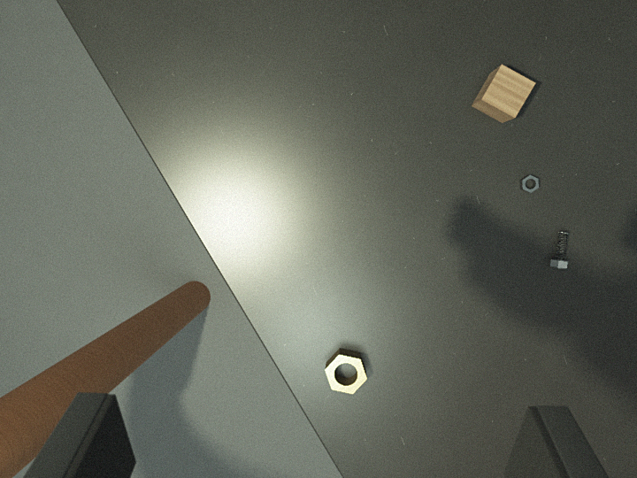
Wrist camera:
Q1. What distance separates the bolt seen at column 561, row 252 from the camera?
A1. about 0.383 meters

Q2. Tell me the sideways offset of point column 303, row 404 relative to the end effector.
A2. left by 0.019 meters

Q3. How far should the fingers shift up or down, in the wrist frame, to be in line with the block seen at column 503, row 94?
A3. up by 0.007 meters

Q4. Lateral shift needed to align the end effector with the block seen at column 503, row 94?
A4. right by 0.134 meters

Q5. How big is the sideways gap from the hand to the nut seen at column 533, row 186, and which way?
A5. right by 0.172 meters

